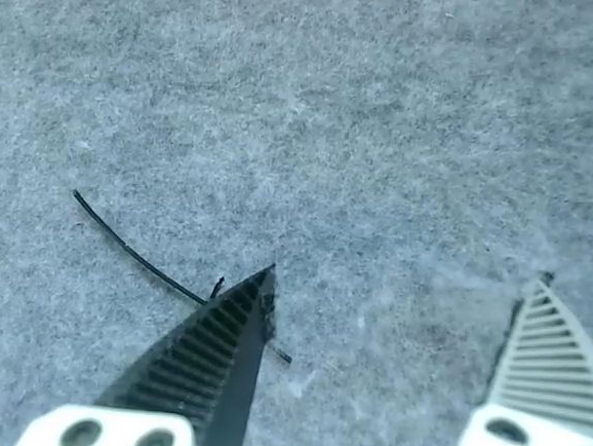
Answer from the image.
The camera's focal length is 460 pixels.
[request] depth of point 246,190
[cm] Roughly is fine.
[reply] about 18 cm
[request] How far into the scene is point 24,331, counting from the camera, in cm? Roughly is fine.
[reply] about 18 cm
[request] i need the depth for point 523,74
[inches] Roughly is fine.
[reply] about 6 in
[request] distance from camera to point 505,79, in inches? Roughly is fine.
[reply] about 6 in
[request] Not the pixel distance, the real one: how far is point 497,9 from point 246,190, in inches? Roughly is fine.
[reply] about 4 in
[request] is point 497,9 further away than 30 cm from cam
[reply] no
